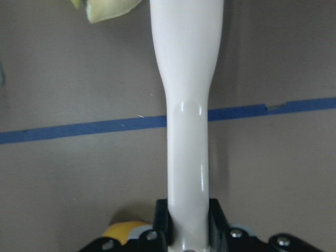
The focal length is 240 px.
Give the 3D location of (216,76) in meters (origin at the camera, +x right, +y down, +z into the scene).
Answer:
(0.037, -0.039, 0.187)

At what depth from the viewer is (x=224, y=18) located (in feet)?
0.57

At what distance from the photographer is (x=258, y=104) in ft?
0.64

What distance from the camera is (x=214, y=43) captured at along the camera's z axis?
5.46 inches

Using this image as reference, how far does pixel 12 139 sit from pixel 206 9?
0.578 feet

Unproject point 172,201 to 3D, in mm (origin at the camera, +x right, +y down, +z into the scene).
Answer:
(2, 42, 138)

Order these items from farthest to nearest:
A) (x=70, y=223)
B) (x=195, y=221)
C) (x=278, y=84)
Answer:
(x=70, y=223) → (x=278, y=84) → (x=195, y=221)

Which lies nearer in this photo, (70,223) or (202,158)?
(202,158)

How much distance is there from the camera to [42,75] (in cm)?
18.1

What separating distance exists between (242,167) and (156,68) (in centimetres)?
11.3

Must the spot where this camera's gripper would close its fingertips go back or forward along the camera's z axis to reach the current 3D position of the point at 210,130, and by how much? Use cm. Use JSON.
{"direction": "forward", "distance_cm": 4.0}

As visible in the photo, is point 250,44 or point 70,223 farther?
point 70,223

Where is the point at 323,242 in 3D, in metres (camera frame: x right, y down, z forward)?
(0.157, 0.118, 0.246)

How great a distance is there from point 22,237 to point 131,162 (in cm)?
13.0

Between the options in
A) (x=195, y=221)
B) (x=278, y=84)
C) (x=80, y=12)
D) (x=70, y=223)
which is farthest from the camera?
(x=70, y=223)

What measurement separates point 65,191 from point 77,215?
0.03 meters

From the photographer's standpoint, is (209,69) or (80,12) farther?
(80,12)

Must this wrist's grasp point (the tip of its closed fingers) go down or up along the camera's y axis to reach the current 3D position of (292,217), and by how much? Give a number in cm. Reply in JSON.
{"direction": "down", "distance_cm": 3.0}

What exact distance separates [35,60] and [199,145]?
13.5 cm

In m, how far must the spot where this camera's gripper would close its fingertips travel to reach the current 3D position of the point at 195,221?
0.02

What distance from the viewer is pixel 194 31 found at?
131 mm

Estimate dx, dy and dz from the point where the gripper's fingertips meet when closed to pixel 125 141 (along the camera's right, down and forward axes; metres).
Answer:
(-0.048, -0.045, 0.040)

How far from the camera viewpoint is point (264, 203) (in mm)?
227

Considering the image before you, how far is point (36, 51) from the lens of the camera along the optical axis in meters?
0.17

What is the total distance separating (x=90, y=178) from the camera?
8.26 inches

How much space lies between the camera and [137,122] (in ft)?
0.64

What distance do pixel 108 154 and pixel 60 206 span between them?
67 millimetres
